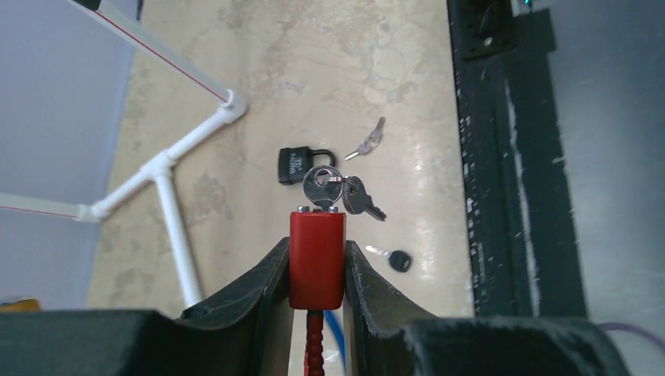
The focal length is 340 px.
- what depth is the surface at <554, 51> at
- 0.423 m.
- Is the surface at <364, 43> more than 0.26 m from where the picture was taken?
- Yes.
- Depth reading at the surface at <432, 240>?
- 0.431 m.
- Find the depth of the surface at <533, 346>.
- 0.032 m.
